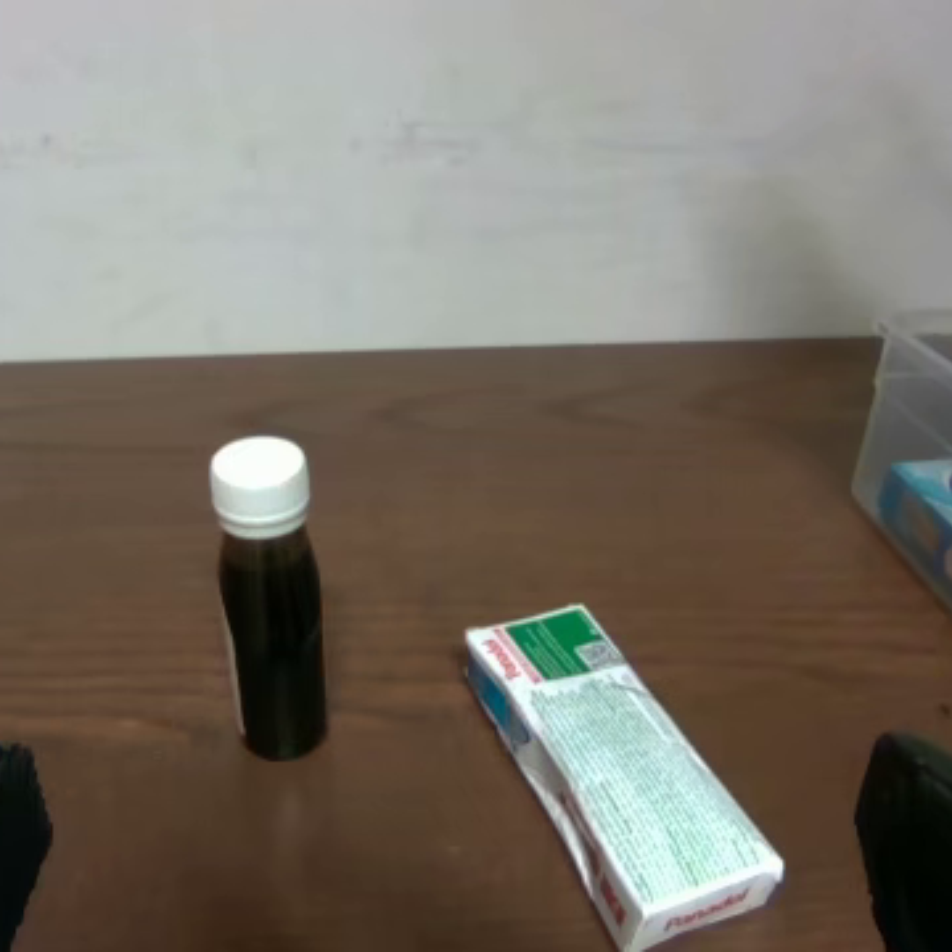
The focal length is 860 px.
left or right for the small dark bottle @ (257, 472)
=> left
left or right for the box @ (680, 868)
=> right
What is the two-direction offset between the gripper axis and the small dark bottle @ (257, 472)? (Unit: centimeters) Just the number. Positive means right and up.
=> (-5.2, -4.0)
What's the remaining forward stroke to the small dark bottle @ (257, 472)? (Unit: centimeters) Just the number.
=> 16.1
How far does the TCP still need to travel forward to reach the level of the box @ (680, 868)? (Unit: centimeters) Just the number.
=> 9.7
